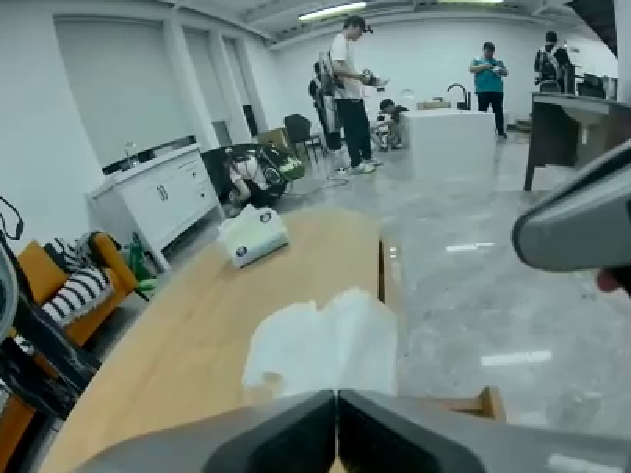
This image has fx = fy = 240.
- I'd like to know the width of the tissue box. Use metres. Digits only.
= 0.135
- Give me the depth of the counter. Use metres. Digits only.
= 1.622
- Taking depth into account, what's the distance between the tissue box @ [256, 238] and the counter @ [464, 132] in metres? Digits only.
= 2.022
